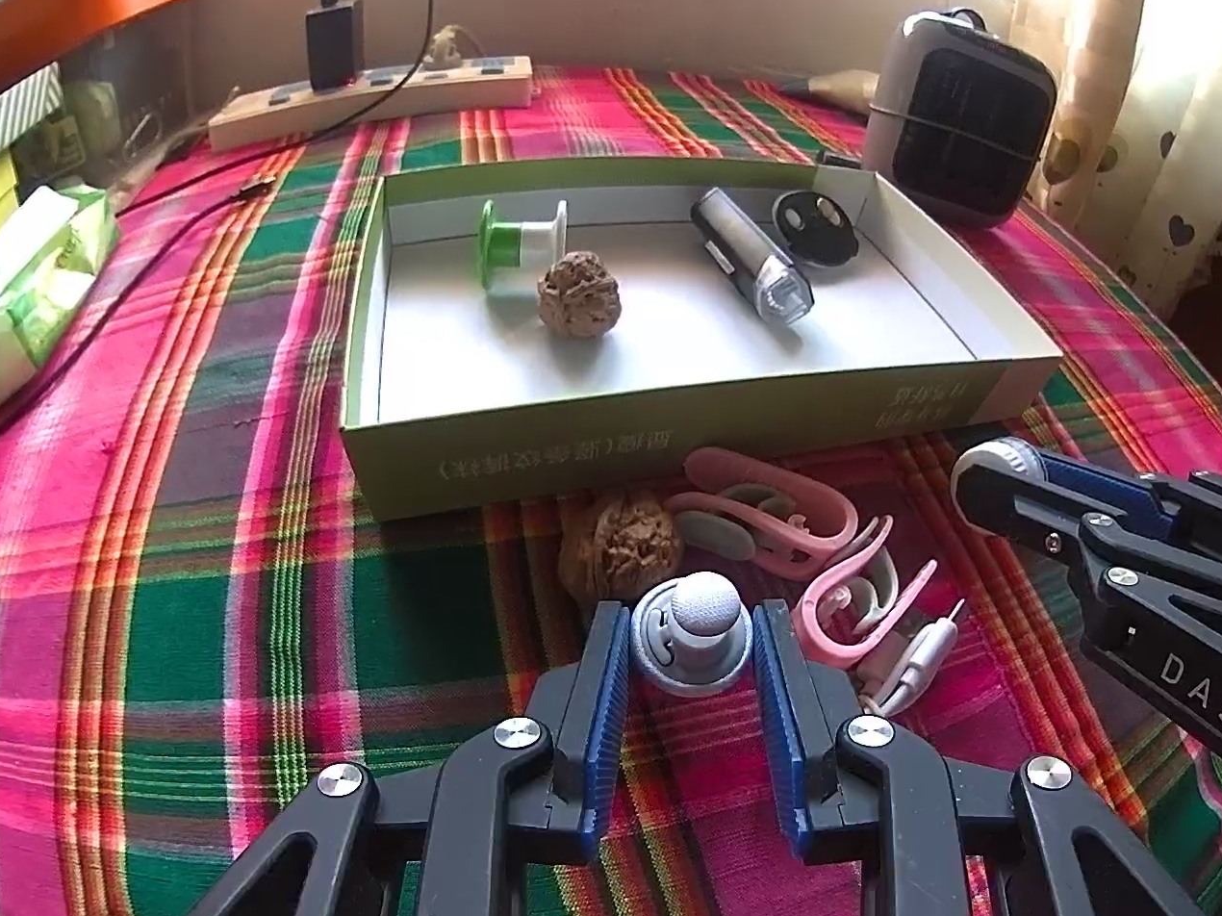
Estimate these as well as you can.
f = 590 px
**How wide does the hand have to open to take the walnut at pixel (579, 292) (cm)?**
roughly 2.6 cm

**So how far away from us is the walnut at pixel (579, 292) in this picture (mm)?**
Roughly 176 mm.

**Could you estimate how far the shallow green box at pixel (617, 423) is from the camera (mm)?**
Close to 141 mm.

